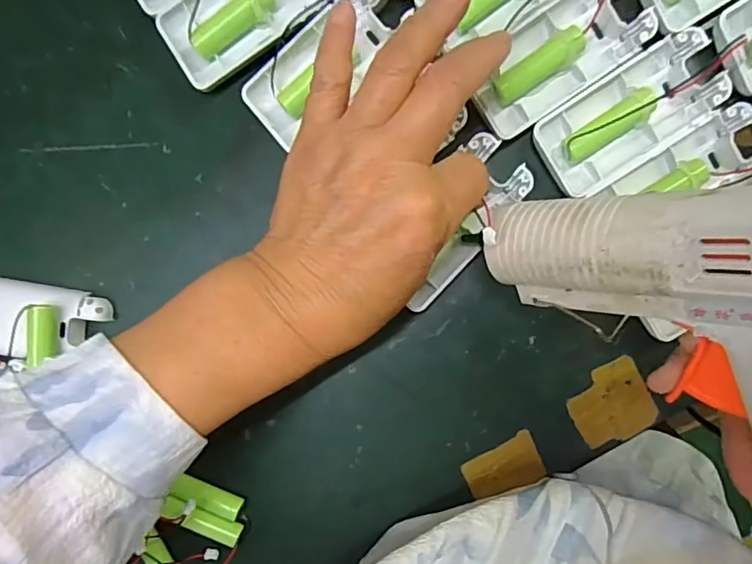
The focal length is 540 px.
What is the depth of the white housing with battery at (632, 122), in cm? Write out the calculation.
Edges: (541, 158), (709, 43)
Physical span ~ 10.7 cm
Span in the image = sqrt((709 - 541)**2 + (158 - 43)**2) = 204 px
Depth = focal length * physical span / span in the image = 540 * 10.7 / 204 = 28.3 cm
